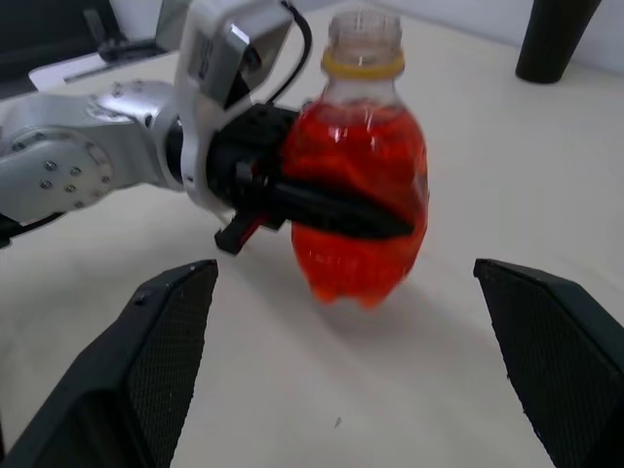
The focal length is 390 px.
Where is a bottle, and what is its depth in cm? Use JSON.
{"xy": [356, 140], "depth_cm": 16.9}
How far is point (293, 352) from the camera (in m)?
0.271
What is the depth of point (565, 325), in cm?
6.9
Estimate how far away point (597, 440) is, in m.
0.061
